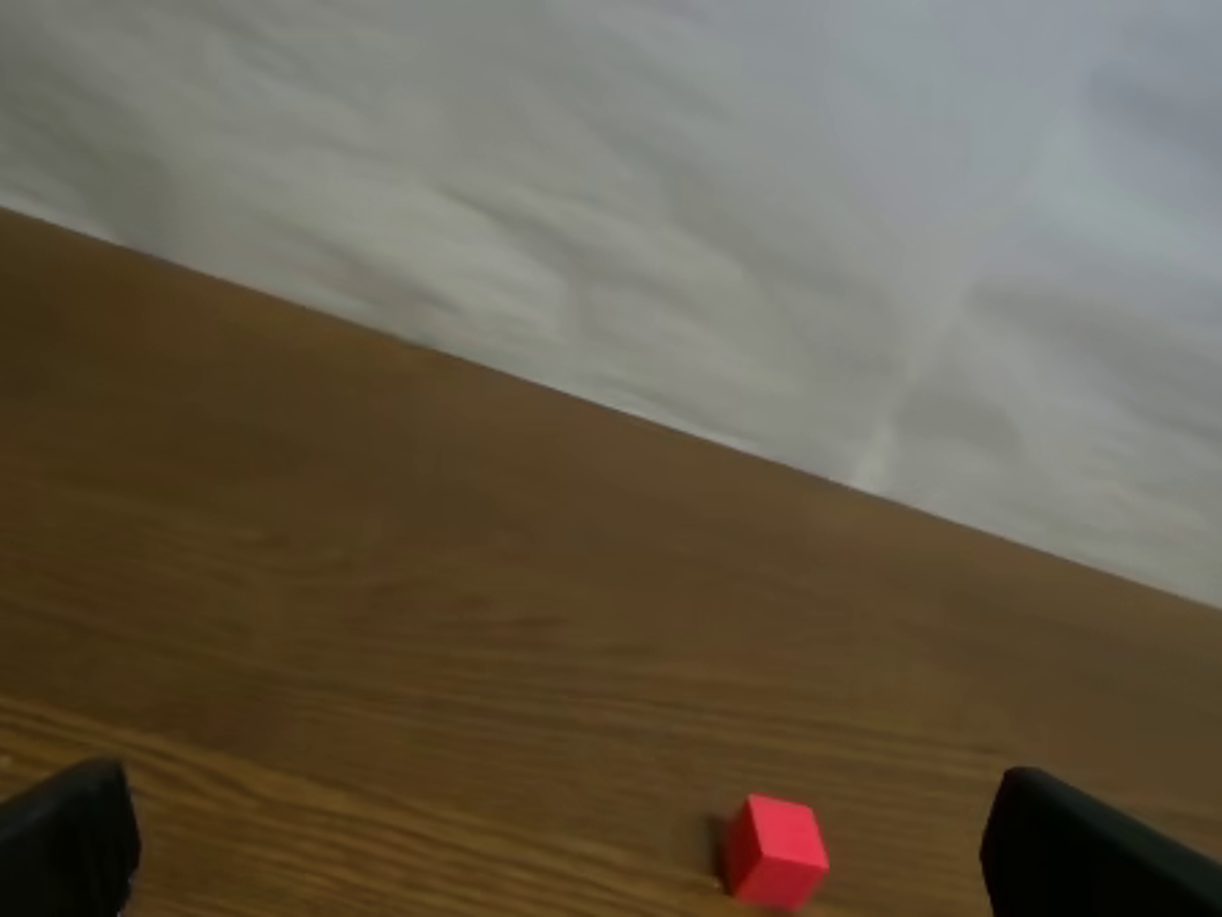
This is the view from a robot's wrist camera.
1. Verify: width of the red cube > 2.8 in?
no
